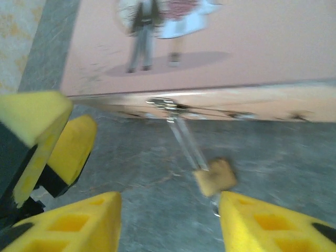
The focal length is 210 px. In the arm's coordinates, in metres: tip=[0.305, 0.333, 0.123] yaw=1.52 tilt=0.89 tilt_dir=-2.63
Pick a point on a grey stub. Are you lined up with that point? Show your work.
Grey stub: pixel (214, 206)
Spot straight below the gripper: (235, 191)
Error right in the image ≈ -0.020 m
Error up in the image ≈ -0.013 m
Image right, in the arm's axes = (cos(yaw), sin(yaw)) = (cos(1.52), sin(1.52)) = (0.051, 0.999)
Image up, in the arm's axes = (-sin(yaw), cos(yaw)) = (-0.999, 0.051)
Move = error right × image right + error up × image up = -0.020 × (0.051, 0.999) + (-0.013) × (-0.999, 0.051) = (0.012, -0.021) m
Target = tip + move = (0.305, 0.333) + (0.012, -0.021) = (0.317, 0.312) m
Length of the move = √(0.012² + (-0.021)²) = 0.024 m
Lined up (within 0.02 m)? 0.024 ≥ 0.02, so no
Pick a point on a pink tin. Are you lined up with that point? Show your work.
Pink tin: pixel (236, 53)
Spot straight below the gripper: (235, 191)
Error right in the image ≈ 0.030 m
Error up in the image ≈ 0.079 m
Image right, in the arm's axes = (cos(yaw), sin(yaw)) = (cos(1.52), sin(1.52)) = (0.051, 0.999)
Image up, in the arm's axes = (-sin(yaw), cos(yaw)) = (-0.999, 0.051)
Move = error right × image right + error up × image up = 0.030 × (0.051, 0.999) + 0.079 × (-0.999, 0.051) = (-0.077, 0.034) m
Target = tip + move = (0.305, 0.333) + (-0.077, 0.034) = (0.228, 0.367) m
Length of the move = √((-0.077)² + 0.034²) = 0.084 m
Lined up (within 0.02 m)? 0.084 ≥ 0.02, so no
